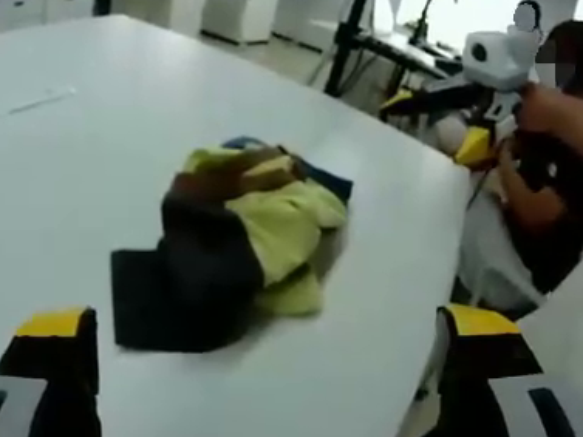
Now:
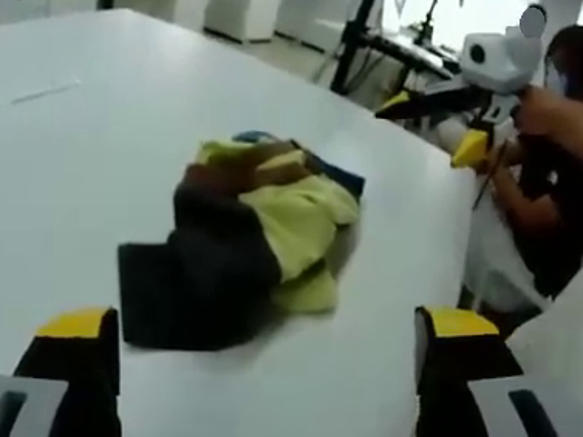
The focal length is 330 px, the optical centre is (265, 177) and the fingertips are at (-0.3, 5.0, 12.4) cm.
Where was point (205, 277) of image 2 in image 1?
[194, 282]
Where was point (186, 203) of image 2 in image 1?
[173, 211]
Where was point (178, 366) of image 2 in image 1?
[168, 367]
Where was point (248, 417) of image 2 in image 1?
[234, 416]
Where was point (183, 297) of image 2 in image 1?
[172, 301]
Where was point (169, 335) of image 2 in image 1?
[160, 338]
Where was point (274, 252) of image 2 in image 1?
[258, 257]
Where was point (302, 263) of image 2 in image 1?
[285, 267]
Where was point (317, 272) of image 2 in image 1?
[301, 276]
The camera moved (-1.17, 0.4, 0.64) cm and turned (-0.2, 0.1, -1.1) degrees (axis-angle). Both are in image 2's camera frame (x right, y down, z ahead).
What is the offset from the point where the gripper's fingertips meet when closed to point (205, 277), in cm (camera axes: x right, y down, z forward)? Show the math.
Match in image 1: (194, 282)
Lens distortion: too large to triangulate
Estimated depth ≈ 19.5 cm
Right of the camera ≈ -3.7 cm
Down from the camera ≈ 6.2 cm
From the fingertips = (right, down, depth) - fingertips = (-3.7, 6.2, 19.5) - (-0.3, 5.0, 12.4) = (-3.4, 1.2, 7.1) cm
Between the fingers? no
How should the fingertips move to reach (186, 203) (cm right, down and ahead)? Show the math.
Match in image 1: (173, 211)
Lens distortion: small
Corrected for the turn = (173, 211) rotated by (0.2, -0.1, 1.1) degrees = (172, 208)
Parallax in x = 172 - 186 = -14 px
Pixels from centre = 172 - 265 = -93 px
Depth = (focal length · move right - pixels from centre · move ahead) / parallax = (330 · (-1.17) - (-93) · 0.64) / (-14) = (-386.1 - (-59.52)) / (-14) = -326.58 / (-14) = 23.3 cm
Right of the camera = (x - centre x) · depth / focal length = (186 - 265) · 23.3 / 330 = -5.6 cm
Down from the camera = (y - centre y) · depth / focal length = (203 - 177) · 23.3 / 330 = 1.8 cm
From the fingertips = (right, down, depth) - fingertips = (-5.6, 1.8, 23.3) - (-0.3, 5.0, 12.4) = (-5.3, -3.2, 10.9) cm
Between the fingers? no
